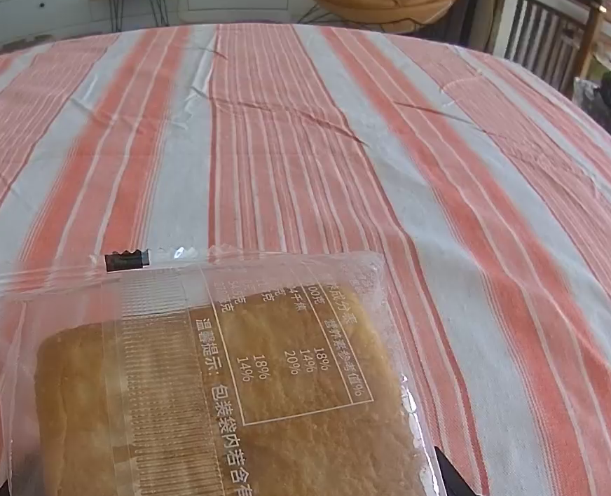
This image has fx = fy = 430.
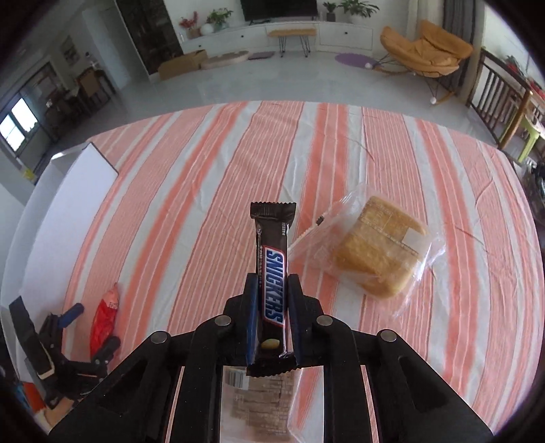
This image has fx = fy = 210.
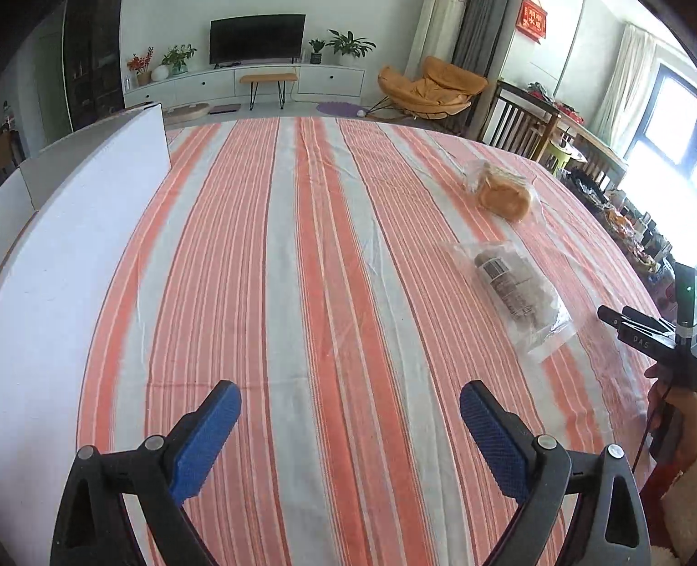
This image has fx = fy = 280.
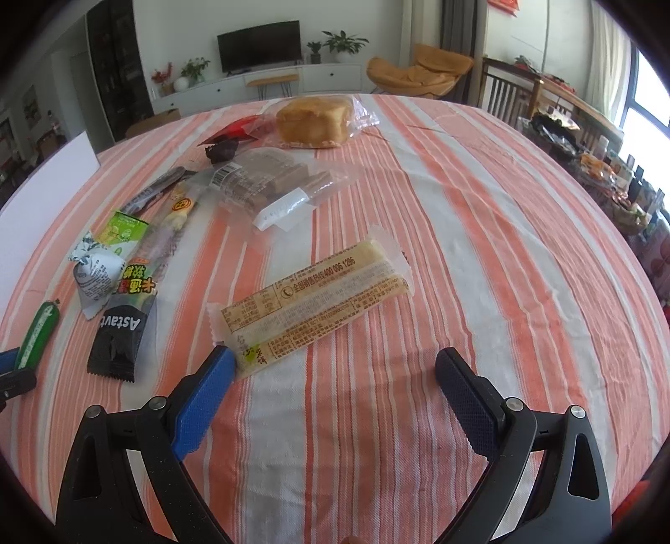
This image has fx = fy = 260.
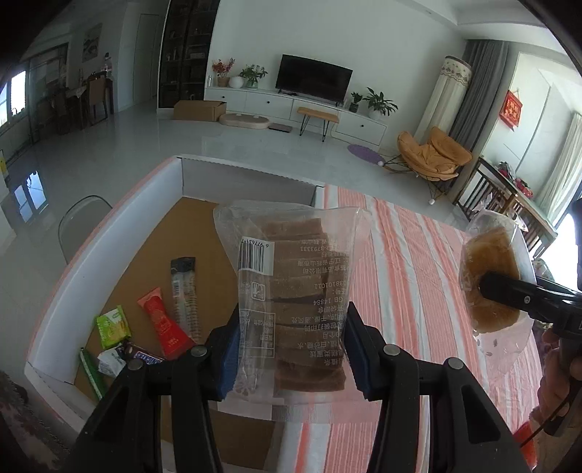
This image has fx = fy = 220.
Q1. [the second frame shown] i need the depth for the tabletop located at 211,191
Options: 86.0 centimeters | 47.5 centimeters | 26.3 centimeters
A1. 26.3 centimeters

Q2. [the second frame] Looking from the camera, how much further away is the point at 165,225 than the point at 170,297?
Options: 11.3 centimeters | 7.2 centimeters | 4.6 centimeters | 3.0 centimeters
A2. 4.6 centimeters

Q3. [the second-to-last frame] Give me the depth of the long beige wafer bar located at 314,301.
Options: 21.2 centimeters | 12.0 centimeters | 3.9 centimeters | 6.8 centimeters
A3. 12.0 centimeters

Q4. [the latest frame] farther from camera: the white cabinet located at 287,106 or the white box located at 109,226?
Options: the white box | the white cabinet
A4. the white cabinet

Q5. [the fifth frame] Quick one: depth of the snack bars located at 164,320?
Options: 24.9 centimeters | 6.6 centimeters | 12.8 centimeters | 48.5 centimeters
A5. 24.9 centimeters

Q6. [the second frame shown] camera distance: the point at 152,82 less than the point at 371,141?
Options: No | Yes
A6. No

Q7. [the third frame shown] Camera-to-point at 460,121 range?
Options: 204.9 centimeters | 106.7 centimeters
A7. 204.9 centimeters

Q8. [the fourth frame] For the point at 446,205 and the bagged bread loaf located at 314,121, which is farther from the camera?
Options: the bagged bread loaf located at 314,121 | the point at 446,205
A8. the bagged bread loaf located at 314,121

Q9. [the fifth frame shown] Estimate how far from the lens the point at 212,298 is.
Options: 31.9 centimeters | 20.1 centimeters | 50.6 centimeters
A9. 31.9 centimeters

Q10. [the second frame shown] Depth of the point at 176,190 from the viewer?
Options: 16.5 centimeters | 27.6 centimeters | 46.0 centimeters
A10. 27.6 centimeters

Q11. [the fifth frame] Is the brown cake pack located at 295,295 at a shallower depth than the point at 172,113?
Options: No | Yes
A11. Yes

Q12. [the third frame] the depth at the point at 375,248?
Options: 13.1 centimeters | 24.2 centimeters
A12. 24.2 centimeters

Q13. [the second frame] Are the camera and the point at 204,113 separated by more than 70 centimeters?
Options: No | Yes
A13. No

